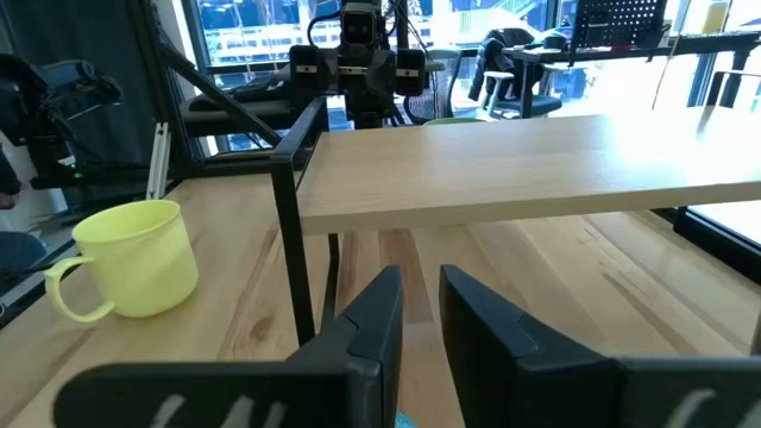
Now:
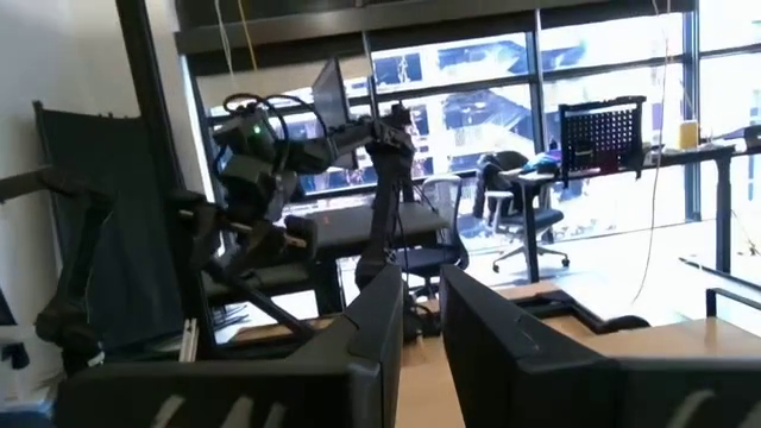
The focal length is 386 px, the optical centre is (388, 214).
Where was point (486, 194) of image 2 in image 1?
[486, 74]
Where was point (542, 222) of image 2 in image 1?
[539, 109]
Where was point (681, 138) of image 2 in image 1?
[706, 21]
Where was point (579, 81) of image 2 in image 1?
out of view
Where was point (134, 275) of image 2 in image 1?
[113, 129]
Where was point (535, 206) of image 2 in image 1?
[535, 92]
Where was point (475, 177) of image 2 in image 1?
[476, 56]
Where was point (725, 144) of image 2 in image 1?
[751, 30]
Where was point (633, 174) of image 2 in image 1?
[643, 58]
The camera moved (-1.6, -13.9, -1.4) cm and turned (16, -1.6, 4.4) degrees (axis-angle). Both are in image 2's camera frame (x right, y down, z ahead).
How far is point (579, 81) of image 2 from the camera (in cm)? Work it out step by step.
Same point in image 1: out of view, so can't triangulate
Estimated depth ~ 372.8 cm
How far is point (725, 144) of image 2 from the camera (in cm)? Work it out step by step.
Same point in image 1: (751, 30)
Lens distortion: small
Without the rotation = (751, 30) rotated by (-16, 1.6, -4.4) degrees = (725, 122)
Disparity in y = 122 - 144 = -22 px
Pixels from centre = 122 - 214 = -92 px
Depth = (focal length * move down - pixels from centre * move ahead) / disparity = (386 * (-13.9) - (-92) * (-1.4)) / (-22) = (-5365.4 - 128.8) / (-22) = -5494.2 / (-22) = 249.7 cm
